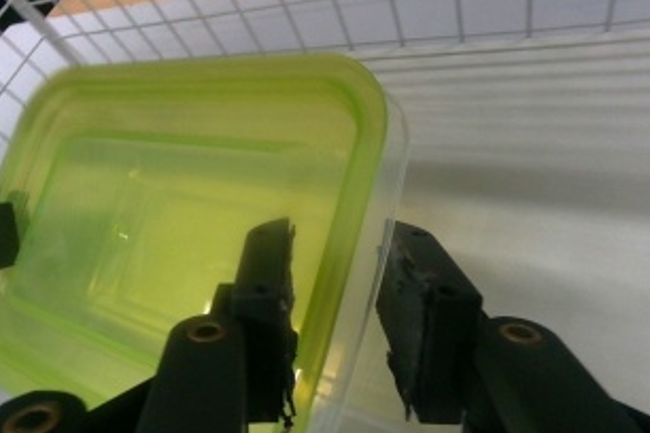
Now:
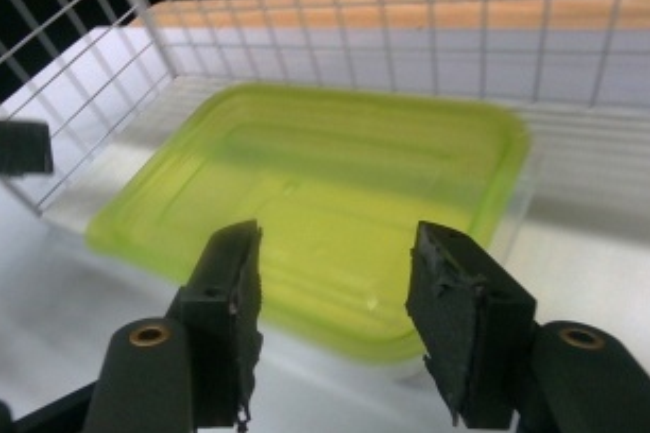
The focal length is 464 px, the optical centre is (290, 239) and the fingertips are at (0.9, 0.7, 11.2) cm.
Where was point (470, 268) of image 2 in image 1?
[262, 413]
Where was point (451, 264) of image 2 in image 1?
[236, 353]
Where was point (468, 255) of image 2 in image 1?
[266, 352]
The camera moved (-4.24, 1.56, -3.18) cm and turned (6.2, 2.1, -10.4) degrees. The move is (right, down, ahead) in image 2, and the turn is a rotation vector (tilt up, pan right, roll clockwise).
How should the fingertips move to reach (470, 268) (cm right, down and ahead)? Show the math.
Same point in image 1: (262, 413)
Lens distortion: small
Corrected for the turn = (262, 413) rotated by (-6.2, -2.1, 10.4) degrees = (206, 463)
Disparity in x = 206 - 470 = -264 px
Pixels from centre = 206 - 290 = -84 px
Depth = (focal length * move right - pixels from centre * move ahead) / disparity = (464 * (-4.24) - (-84) * (-3.18)) / (-264) = (-1967.36 - 267.12) / (-264) = -2234.48 / (-264) = 8.5 cm
Right of the camera = (x - centre x) * depth / focal length = (470 - 290) * 8.5 / 464 = 3.3 cm
Down from the camera = (y - centre y) * depth / focal length = (268 - 239) * 8.5 / 464 = 0.5 cm
From the fingertips = (right, down, depth) - fingertips = (3.3, 0.5, 8.5) - (0.9, 0.7, 11.2) = (2.4, -0.2, -2.7) cm
Is that point where the fingertips would close? maybe
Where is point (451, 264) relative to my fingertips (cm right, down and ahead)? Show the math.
Same point in image 1: (236, 353)
Lens distortion: small
Corrected for the turn = (236, 353) rotated by (-6.2, -2.1, 10.4) degrees = (192, 395)
Disparity in x = 192 - 451 = -259 px
Pixels from centre = 192 - 290 = -98 px
Depth = (focal length * move right - pixels from centre * move ahead) / disparity = (464 * (-4.24) - (-98) * (-3.18)) / (-259) = (-1967.36 - 311.64) / (-259) = -2279 / (-259) = 8.8 cm
Right of the camera = (x - centre x) * depth / focal length = (451 - 290) * 8.8 / 464 = 3.1 cm
Down from the camera = (y - centre y) * depth / focal length = (264 - 239) * 8.8 / 464 = 0.5 cm
From the fingertips = (right, down, depth) - fingertips = (3.1, 0.5, 8.8) - (0.9, 0.7, 11.2) = (2.2, -0.2, -2.4) cm
Is that point where the fingertips would close? maybe
